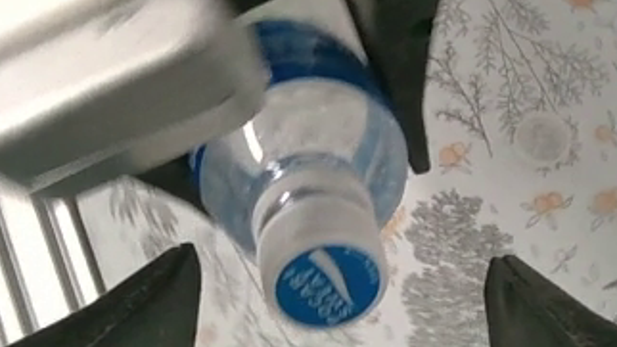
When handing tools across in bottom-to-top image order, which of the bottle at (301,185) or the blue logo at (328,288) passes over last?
The bottle

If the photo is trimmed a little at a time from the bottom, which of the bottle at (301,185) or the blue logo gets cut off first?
The blue logo

